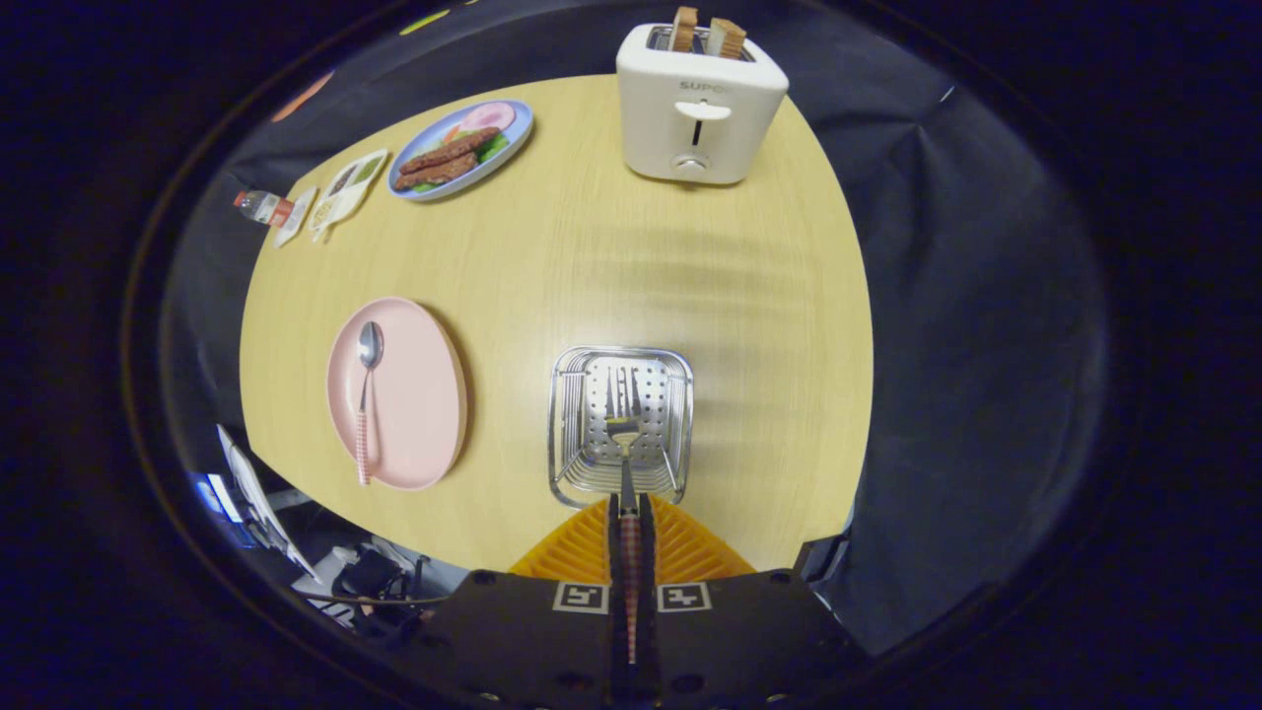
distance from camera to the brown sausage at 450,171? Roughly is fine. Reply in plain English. That's 23 centimeters.
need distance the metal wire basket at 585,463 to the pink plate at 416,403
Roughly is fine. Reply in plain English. That's roughly 19 centimeters.
